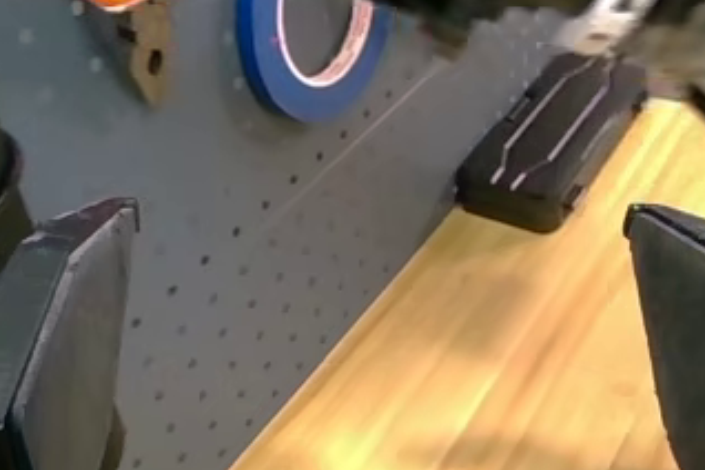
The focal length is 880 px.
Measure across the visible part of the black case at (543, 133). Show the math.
Real size ≈ 8.3 cm
Edge pixels: (509, 110), (598, 170)
Apparent size = sqrt((598 - 509)^2 + (170 - 110)^2) = 107 px
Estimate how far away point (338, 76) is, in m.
0.457
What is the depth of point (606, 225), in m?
0.603
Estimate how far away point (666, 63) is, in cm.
32.1
